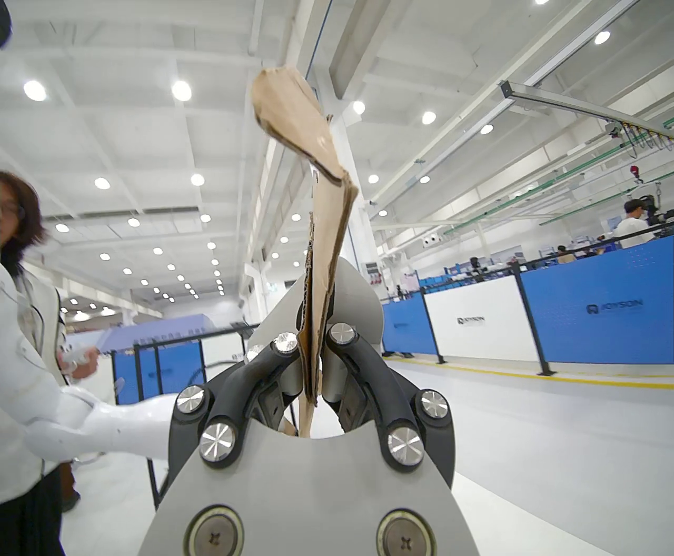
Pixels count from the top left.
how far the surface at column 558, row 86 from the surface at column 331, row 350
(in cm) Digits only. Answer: 571.7
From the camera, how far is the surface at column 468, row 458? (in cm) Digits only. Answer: 149.9
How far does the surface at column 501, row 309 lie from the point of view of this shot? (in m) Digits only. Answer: 2.735
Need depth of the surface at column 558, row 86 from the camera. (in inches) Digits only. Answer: 139.0
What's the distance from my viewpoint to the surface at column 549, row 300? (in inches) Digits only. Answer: 91.1
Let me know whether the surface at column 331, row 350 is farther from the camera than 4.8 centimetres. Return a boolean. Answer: true
